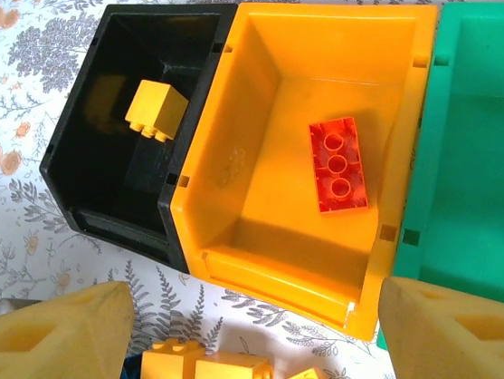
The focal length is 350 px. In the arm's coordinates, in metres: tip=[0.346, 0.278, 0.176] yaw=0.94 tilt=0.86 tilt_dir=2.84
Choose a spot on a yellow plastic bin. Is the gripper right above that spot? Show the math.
Yellow plastic bin: at (299, 65)
Where the gripper would land: (330, 294)
Offset right in the picture: about -0.009 m
Offset up in the picture: about 0.161 m
Picture right, in the arm's axes = (cos(yaw), sin(yaw)) = (cos(0.94), sin(0.94)) = (0.590, 0.808)
Picture up, in the arm's axes = (-sin(yaw), cos(yaw)) = (-0.808, 0.590)
Move = offset right * picture right + offset up * picture up = -0.009 * (0.590, 0.808) + 0.161 * (-0.808, 0.590) = (-0.135, 0.088) m
Target = tip + move = (0.346, 0.278) + (-0.135, 0.088) = (0.211, 0.366) m
Length of the move = sqrt((-0.135)^2 + 0.088^2) = 0.161 m
Lined up (within 0.02 m)? 0.161 >= 0.02, so no
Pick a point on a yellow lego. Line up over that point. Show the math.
Yellow lego: at (156, 109)
Where the gripper would land: (330, 294)
Offset right in the picture: about -0.127 m
Offset up in the picture: about 0.145 m
Picture right, in the arm's axes = (cos(yaw), sin(yaw)) = (cos(0.94), sin(0.94)) = (0.590, 0.808)
Picture up, in the arm's axes = (-sin(yaw), cos(yaw)) = (-0.808, 0.590)
Move = offset right * picture right + offset up * picture up = -0.127 * (0.590, 0.808) + 0.145 * (-0.808, 0.590) = (-0.192, -0.017) m
Target = tip + move = (0.346, 0.278) + (-0.192, -0.017) = (0.154, 0.261) m
Length of the move = sqrt((-0.192)^2 + (-0.017)^2) = 0.193 m
Lined up before the move (within 0.02 m)? 0.193 >= 0.02, so no
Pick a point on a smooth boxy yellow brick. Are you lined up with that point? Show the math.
Smooth boxy yellow brick: at (222, 364)
Where the gripper would land: (330, 294)
Offset right in the picture: about -0.072 m
Offset up in the picture: about -0.039 m
Picture right, in the arm's axes = (cos(yaw), sin(yaw)) = (cos(0.94), sin(0.94)) = (0.590, 0.808)
Picture up, in the arm's axes = (-sin(yaw), cos(yaw)) = (-0.808, 0.590)
Move = offset right * picture right + offset up * picture up = -0.072 * (0.590, 0.808) + (-0.039) * (-0.808, 0.590) = (-0.011, -0.081) m
Target = tip + move = (0.346, 0.278) + (-0.011, -0.081) = (0.335, 0.197) m
Length of the move = sqrt((-0.011)^2 + (-0.081)^2) = 0.082 m
Lined up (within 0.02 m)? 0.082 >= 0.02, so no
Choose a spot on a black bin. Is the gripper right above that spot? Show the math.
Black bin: at (110, 177)
Where the gripper would land: (330, 294)
Offset right in the picture: about -0.182 m
Offset up in the picture: about 0.099 m
Picture right, in the arm's axes = (cos(yaw), sin(yaw)) = (cos(0.94), sin(0.94)) = (0.590, 0.808)
Picture up, in the arm's axes = (-sin(yaw), cos(yaw)) = (-0.808, 0.590)
Move = offset right * picture right + offset up * picture up = -0.182 * (0.590, 0.808) + 0.099 * (-0.808, 0.590) = (-0.187, -0.089) m
Target = tip + move = (0.346, 0.278) + (-0.187, -0.089) = (0.159, 0.189) m
Length of the move = sqrt((-0.187)^2 + (-0.089)^2) = 0.207 m
Lined up (within 0.02 m)? 0.207 >= 0.02, so no
